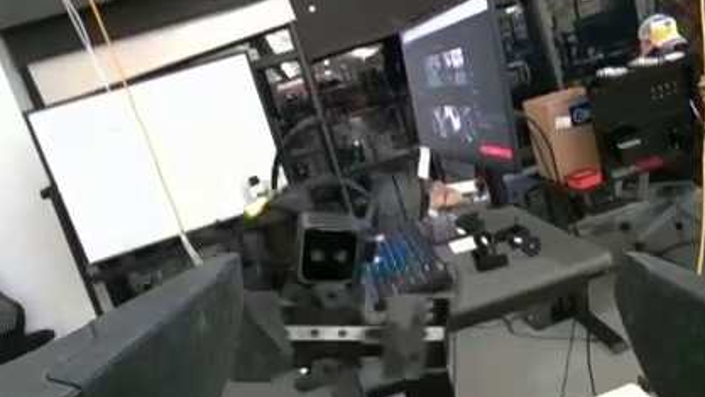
measured depth of point (x=695, y=237) - 307 cm
far object point (x=300, y=115) vs point (x=677, y=122) - point (x=300, y=115)
straight-line distance point (x=300, y=115) to point (x=695, y=237) - 251 cm
nearest to cam (point (x=420, y=34)|point (x=163, y=39)) - point (x=420, y=34)
depth at point (x=218, y=73) - 305 cm
